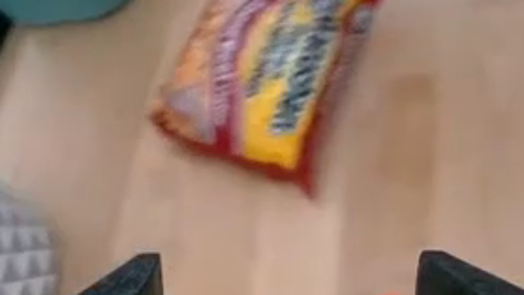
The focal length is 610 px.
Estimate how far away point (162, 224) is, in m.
0.367
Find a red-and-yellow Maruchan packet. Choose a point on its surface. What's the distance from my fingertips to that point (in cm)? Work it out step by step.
Where the fingertips would meet: at (295, 289), depth ≈ 11.0 cm
Red-and-yellow Maruchan packet: at (248, 93), depth ≈ 33.9 cm
Forward = object depth - fingertip depth = 33.9 - 11.0 = 22.9 cm
Right of the fingertips ≈ -0.5 cm
Down from the fingertips ≈ -6.9 cm
Straight-line distance = √(forward² + right² + down²) = √(22.9² + (-0.5)² + (-6.9)²) = 23.9 cm
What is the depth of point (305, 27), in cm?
34.7
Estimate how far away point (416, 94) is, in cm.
34.7
